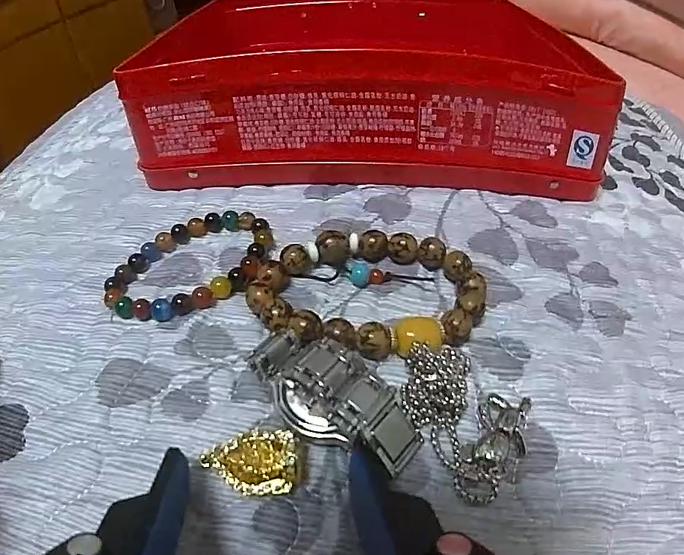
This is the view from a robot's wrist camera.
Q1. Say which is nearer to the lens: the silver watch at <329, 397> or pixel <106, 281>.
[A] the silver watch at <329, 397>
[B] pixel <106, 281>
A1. A

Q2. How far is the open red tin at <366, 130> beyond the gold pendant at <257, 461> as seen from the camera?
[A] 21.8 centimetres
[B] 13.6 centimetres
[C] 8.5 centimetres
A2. C

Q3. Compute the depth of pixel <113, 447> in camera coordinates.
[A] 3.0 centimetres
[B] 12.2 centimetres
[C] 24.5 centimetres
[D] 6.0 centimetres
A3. B

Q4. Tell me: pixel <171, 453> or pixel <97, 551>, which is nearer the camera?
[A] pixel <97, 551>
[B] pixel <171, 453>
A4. A

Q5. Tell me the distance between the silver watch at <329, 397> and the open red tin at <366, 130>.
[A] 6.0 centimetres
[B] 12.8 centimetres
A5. B

